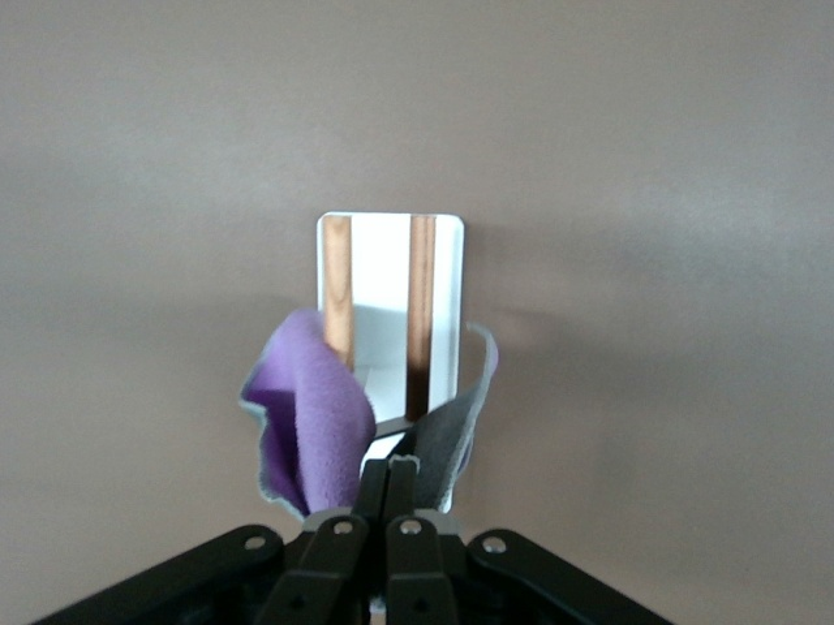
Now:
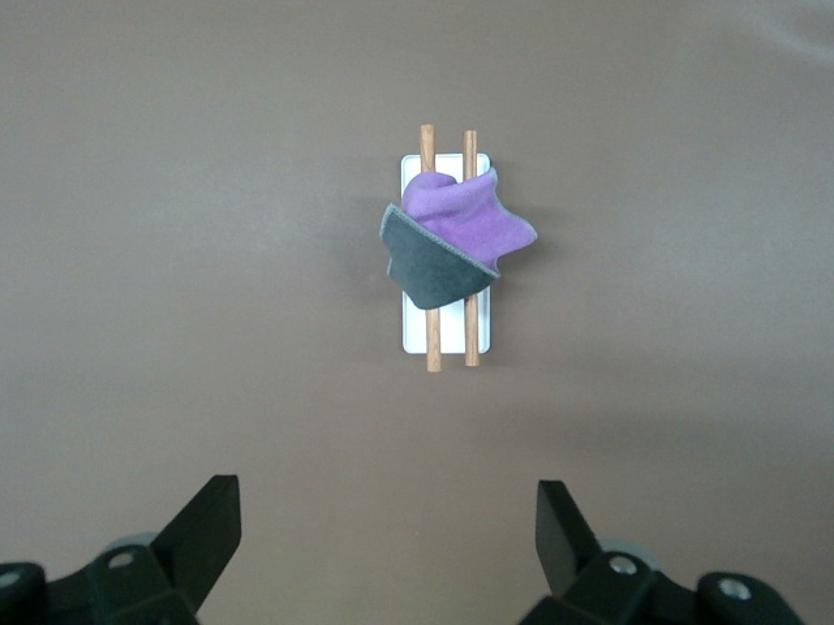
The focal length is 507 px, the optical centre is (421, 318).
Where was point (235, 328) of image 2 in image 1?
[67, 460]
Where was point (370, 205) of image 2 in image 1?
[270, 286]
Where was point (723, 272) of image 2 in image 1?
[814, 413]
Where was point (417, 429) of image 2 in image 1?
hidden
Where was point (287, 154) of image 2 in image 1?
[131, 197]
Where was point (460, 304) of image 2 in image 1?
hidden
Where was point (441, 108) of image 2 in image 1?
[386, 132]
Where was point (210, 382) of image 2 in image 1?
[35, 533]
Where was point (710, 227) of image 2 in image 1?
[804, 345]
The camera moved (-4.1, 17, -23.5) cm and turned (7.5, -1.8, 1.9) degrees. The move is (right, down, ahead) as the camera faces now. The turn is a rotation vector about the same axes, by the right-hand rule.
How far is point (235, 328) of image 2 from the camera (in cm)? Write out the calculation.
In image 1: (67, 460)
Lens distortion: small
With the camera's turn undone = (67, 460) rotated by (-7.5, 1.8, -1.9) degrees = (80, 543)
Parallax in y = 543 - 328 = 215 px
Pixels from centre = 543 - 318 = 225 px
Depth = (focal length · move down - pixels from centre · move ahead) / parallax = (507 · 17 - 225 · (-23.5)) / 215 = (8619 - (-5287.5)) / 215 = 13906.5 / 215 = 64.7 cm
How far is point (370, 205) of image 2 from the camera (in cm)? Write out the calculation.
In image 1: (270, 286)
Lens distortion: small
With the camera's turn undone = (270, 286) rotated by (-7.5, 1.8, -1.9) degrees = (287, 357)
Parallax in y = 357 - 205 = 152 px
Pixels from centre = 357 - 318 = 39 px
Depth = (focal length · move down - pixels from centre · move ahead) / parallax = (507 · 17 - 39 · (-23.5)) / 152 = (8619 - (-916.5)) / 152 = 9535.5 / 152 = 62.7 cm
